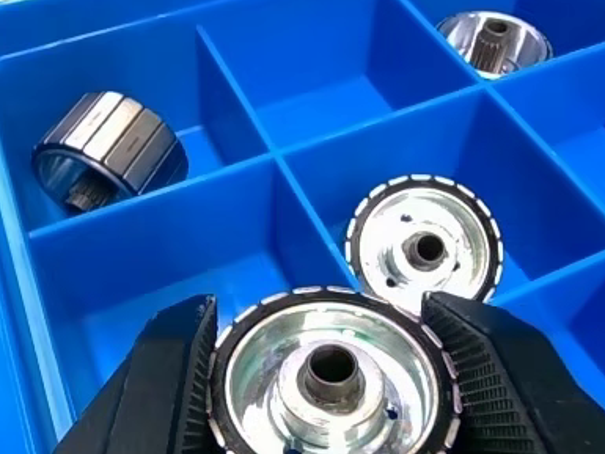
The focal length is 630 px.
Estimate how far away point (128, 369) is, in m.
0.076
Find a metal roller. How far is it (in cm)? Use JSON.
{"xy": [109, 153], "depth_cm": 14.1}
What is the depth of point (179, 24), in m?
0.157
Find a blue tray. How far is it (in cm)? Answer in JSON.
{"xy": [277, 35], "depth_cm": 17.1}
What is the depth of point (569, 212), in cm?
13.6
